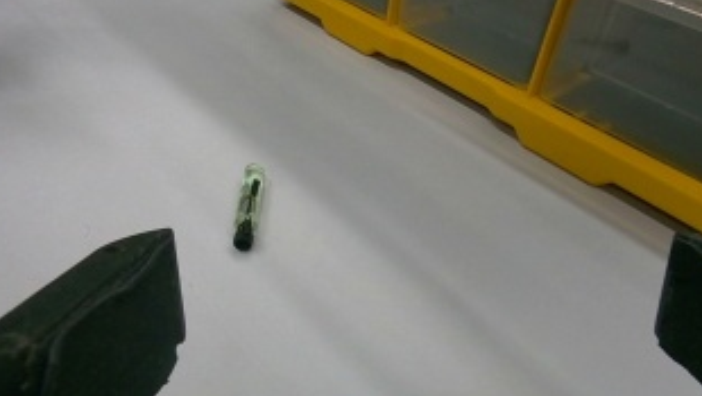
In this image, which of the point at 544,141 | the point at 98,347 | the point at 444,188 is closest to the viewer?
the point at 98,347

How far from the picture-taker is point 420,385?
169 mm

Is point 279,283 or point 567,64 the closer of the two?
point 279,283

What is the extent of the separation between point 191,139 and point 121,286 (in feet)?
0.710

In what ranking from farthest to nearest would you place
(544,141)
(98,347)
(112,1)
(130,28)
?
(112,1) > (130,28) > (544,141) > (98,347)

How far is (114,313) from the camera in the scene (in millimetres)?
68

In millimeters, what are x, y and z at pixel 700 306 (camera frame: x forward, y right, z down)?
(77, 58, 18)

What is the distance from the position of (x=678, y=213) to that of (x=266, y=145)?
0.706 feet

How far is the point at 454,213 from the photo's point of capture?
242mm

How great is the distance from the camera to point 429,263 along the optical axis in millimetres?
215

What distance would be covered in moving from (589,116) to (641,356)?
13.6 centimetres

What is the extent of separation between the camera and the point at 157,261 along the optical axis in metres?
0.080

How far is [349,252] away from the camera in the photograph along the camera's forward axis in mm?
217

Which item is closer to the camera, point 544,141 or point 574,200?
point 574,200

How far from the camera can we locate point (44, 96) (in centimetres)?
29.6

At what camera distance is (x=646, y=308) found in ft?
0.667

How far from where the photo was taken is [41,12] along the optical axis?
1.261 ft

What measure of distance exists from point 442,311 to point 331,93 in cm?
18.0

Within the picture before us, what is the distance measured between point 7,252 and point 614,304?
25.2 cm

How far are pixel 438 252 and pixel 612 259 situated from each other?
8.5cm

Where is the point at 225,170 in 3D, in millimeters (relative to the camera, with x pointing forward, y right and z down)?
(255, -63, -14)

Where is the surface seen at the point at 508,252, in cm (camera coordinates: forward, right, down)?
(22.4, 7.3, 2.5)
